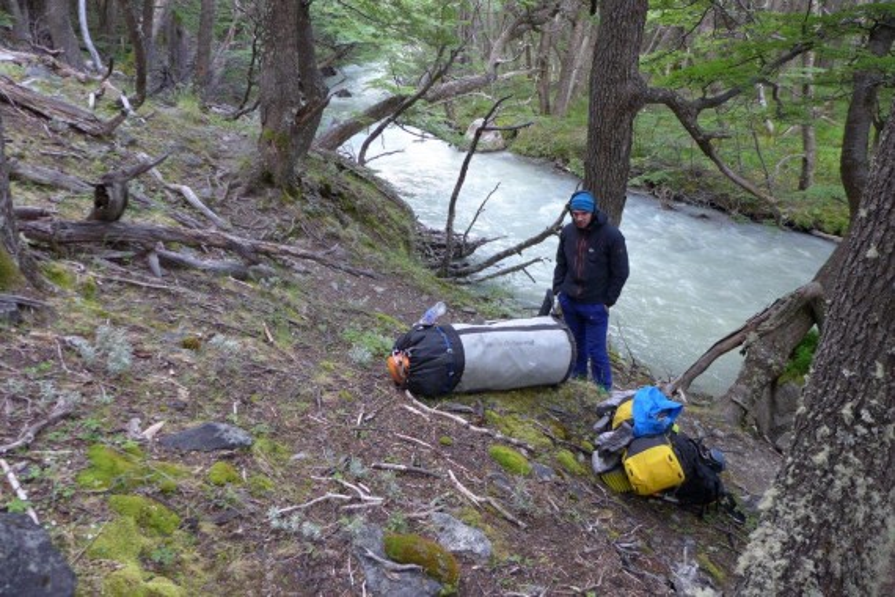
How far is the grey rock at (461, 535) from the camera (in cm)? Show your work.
Opposite edges: (431, 519), (492, 551)
Actual size ≈ 32.9 cm
Apparent size = √((492 - 431)² + (551 - 519)²) = 69 px
Focal length ≈ 690 px
Distance = focal length · actual size / apparent size = 690 · 32.9 / 69 = 329.0 cm
